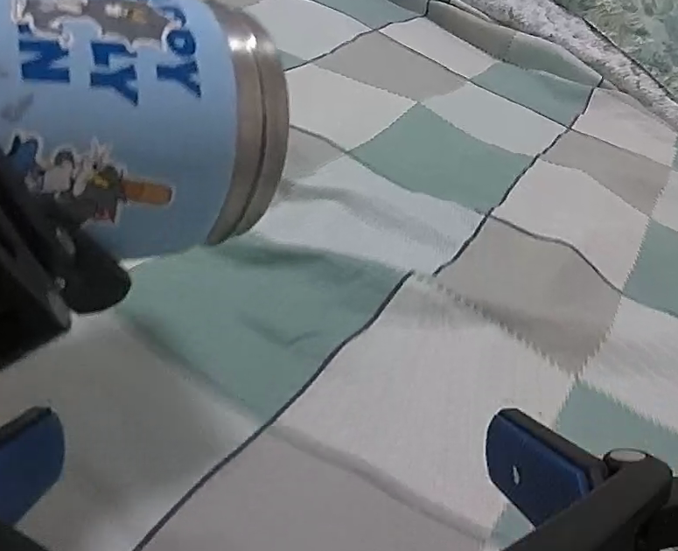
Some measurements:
At which pixel can you see the cup, and how far away, in mm? column 110, row 110, 133 mm
Which of the spot at pixel column 304, row 524 and the spot at pixel column 226, row 226 is the camera farther from? The spot at pixel column 304, row 524 is more distant.
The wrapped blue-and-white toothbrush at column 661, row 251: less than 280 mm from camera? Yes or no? I don't see a wrapped blue-and-white toothbrush.
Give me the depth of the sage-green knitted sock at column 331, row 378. There isn't a sage-green knitted sock in this view.
Camera distance of the spot at pixel column 120, row 92? Roughly 134 mm from the viewpoint.
